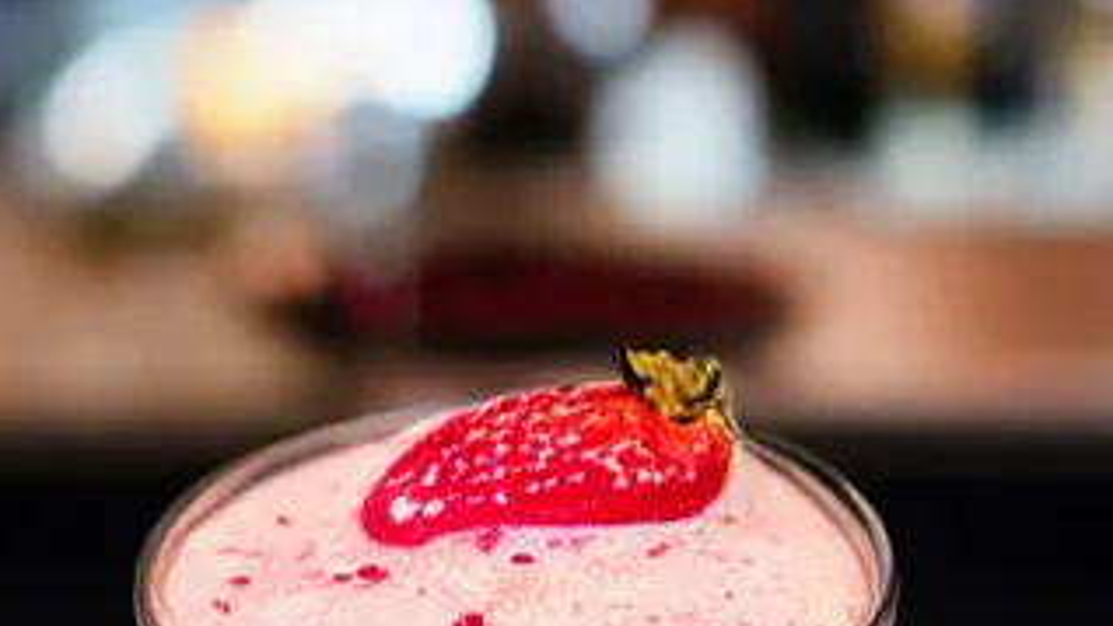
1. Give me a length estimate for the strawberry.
46 mm.
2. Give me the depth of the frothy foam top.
499 mm.
